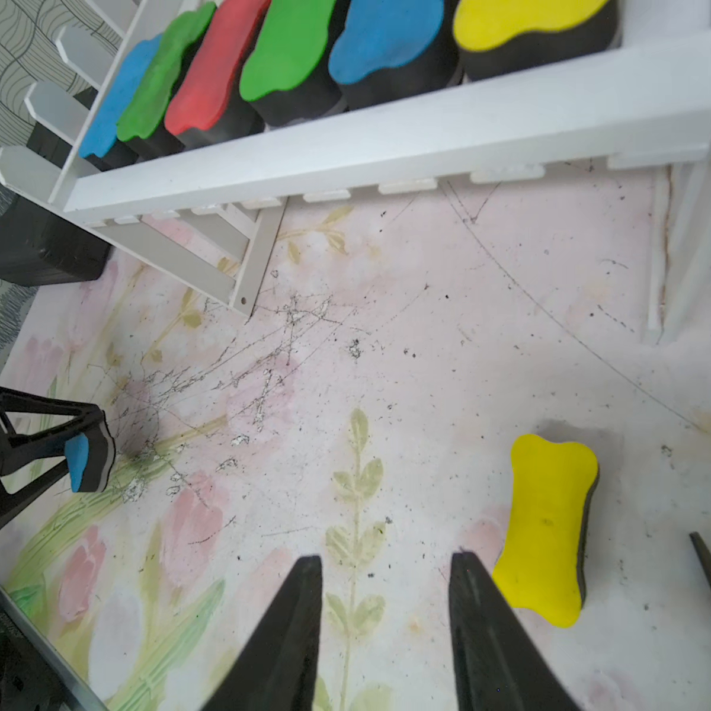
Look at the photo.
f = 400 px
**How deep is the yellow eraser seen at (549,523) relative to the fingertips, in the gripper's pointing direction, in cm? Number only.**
6.1

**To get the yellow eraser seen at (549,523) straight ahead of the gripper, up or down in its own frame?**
down

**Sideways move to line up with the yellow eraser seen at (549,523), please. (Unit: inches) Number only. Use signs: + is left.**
-2.9

